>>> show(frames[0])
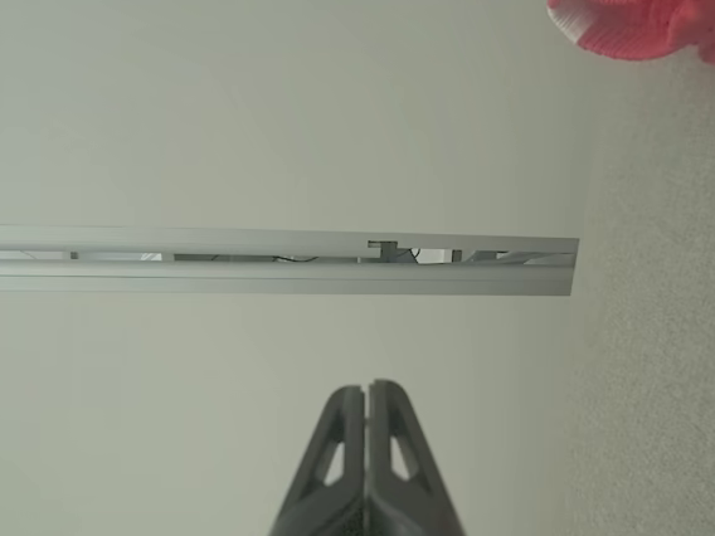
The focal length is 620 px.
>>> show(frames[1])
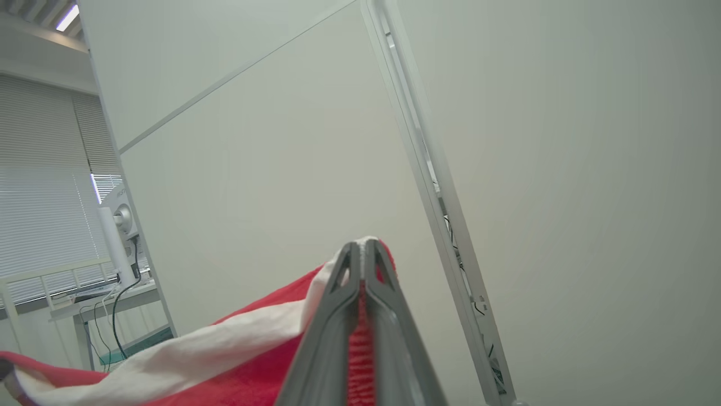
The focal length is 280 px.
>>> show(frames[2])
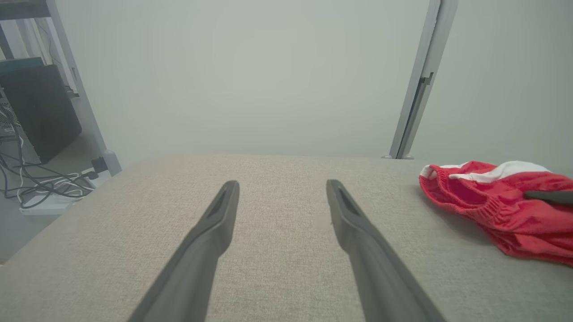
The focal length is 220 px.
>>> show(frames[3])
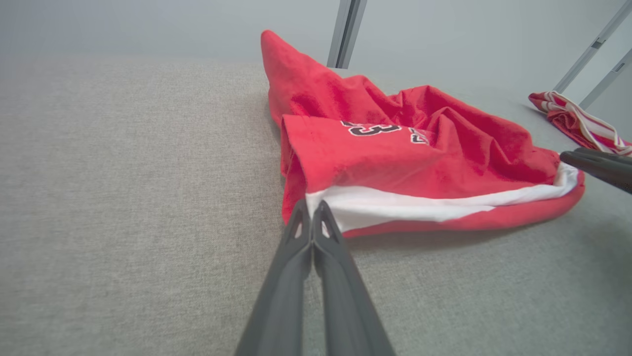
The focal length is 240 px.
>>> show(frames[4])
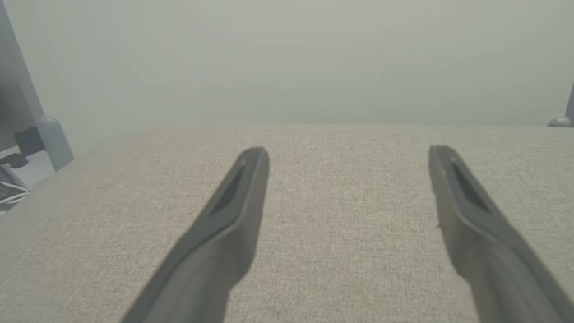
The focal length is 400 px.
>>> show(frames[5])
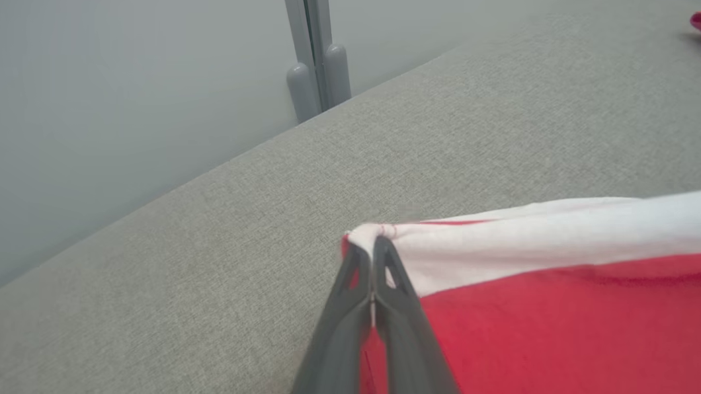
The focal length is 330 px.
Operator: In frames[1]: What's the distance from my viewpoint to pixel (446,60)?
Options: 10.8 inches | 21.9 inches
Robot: 21.9 inches
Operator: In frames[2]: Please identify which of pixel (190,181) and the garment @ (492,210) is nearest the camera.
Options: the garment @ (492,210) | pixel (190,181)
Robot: the garment @ (492,210)
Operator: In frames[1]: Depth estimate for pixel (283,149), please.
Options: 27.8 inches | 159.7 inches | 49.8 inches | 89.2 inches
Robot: 27.8 inches
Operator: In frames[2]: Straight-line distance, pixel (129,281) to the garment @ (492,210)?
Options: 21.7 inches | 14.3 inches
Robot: 14.3 inches
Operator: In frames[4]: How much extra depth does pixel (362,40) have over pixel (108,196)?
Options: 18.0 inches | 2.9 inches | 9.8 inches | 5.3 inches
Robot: 9.8 inches
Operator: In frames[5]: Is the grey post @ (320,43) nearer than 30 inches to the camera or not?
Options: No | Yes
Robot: Yes
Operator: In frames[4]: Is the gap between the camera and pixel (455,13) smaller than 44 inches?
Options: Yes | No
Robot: Yes
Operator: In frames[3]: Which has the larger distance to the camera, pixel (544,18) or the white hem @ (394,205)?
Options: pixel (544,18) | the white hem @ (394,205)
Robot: pixel (544,18)
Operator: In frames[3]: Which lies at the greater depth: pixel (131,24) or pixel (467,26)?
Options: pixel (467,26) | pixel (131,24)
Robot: pixel (467,26)
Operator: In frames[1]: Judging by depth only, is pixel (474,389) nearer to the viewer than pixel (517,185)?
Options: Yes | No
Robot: No
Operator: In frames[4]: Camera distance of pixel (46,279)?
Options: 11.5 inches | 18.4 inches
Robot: 11.5 inches
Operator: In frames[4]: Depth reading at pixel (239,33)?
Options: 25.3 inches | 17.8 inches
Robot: 25.3 inches
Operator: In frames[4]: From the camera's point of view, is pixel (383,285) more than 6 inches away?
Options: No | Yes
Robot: Yes
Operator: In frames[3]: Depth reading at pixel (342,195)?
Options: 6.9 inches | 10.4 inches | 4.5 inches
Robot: 4.5 inches
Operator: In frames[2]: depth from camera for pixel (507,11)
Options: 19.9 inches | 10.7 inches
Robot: 19.9 inches
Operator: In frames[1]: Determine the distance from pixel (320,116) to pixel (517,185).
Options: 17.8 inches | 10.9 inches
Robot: 17.8 inches
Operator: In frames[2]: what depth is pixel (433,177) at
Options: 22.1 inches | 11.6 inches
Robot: 11.6 inches
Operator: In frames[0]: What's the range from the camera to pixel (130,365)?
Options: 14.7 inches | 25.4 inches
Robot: 25.4 inches
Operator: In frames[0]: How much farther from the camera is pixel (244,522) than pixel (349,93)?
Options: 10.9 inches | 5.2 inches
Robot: 5.2 inches
